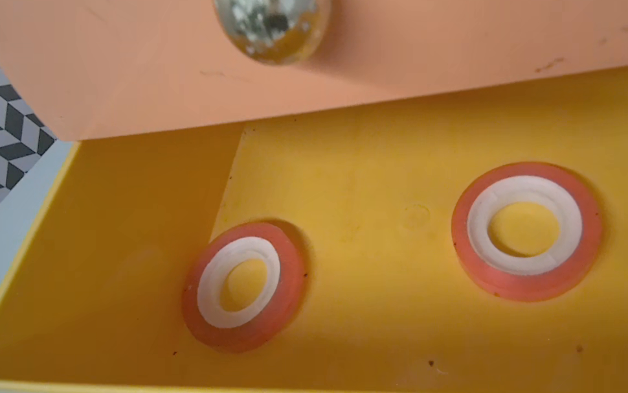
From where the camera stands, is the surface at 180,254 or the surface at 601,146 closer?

surface at 601,146

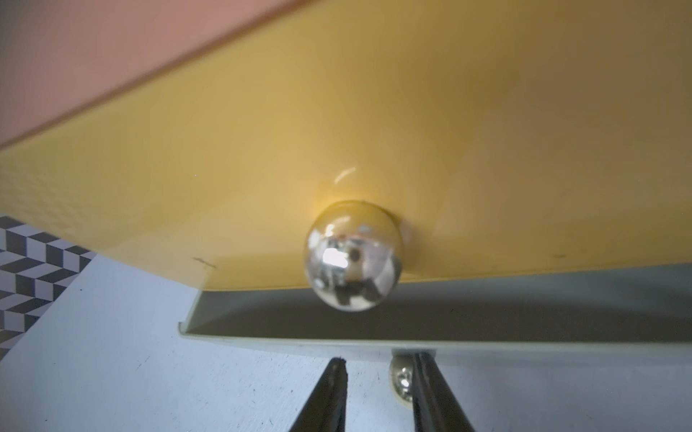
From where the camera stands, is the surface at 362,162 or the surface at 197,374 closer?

surface at 362,162

